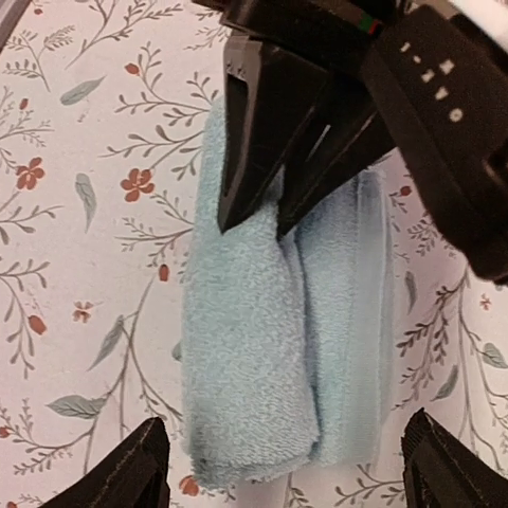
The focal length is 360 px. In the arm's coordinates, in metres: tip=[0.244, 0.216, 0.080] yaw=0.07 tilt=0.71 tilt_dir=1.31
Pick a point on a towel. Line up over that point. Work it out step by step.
Towel: at (286, 348)
Going straight down, the gripper lands at: (270, 420)
Gap right in the image: about 0.007 m
Gap up in the image: about 0.025 m
Image right, in the arm's axes = (cos(yaw), sin(yaw)) = (cos(0.07), sin(0.07)) = (0.998, 0.070)
Image up, in the arm's axes = (-sin(yaw), cos(yaw)) = (-0.070, 0.998)
Move = gap right * image right + gap up * image up = 0.007 * (0.998, 0.070) + 0.025 * (-0.070, 0.998) = (0.005, 0.025) m
Goal = tip + move = (0.244, 0.216) + (0.005, 0.025) = (0.249, 0.241) m
Length of the move = sqrt(0.005^2 + 0.025^2) = 0.025 m
Lined up before moving (within 0.02 m)? 0.025 >= 0.02, so no
